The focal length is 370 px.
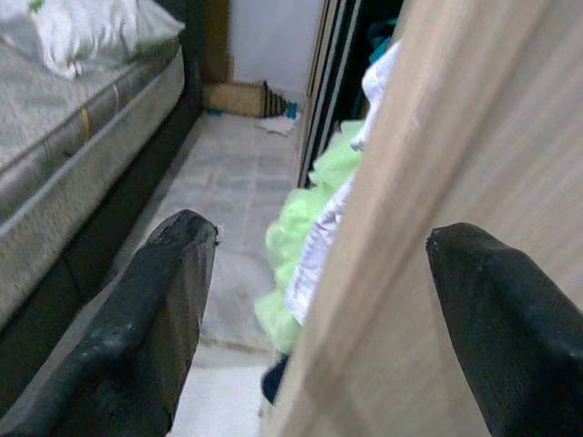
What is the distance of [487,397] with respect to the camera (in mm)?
75

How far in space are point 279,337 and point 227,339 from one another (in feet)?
1.120

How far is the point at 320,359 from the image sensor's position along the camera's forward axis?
0.145m

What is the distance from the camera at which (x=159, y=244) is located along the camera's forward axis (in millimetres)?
76

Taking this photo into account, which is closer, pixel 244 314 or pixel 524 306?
pixel 524 306

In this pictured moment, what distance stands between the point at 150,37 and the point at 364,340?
1.074 meters

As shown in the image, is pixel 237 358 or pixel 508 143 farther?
pixel 237 358

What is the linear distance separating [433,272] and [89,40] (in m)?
1.041

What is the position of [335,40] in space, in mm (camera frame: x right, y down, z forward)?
(102, -409, 866)

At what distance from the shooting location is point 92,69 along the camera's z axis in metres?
0.925

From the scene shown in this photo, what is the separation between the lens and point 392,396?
154mm

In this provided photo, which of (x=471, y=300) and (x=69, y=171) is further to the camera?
(x=69, y=171)

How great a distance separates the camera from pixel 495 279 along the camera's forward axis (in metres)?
0.070

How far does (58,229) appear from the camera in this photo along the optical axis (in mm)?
740

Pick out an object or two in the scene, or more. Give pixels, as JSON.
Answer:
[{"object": "green garment", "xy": [313, 208]}]

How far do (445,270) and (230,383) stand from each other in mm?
823

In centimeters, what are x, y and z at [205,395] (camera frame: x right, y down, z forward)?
(-18.5, 38.5, 78.7)

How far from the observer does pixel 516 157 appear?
89 mm
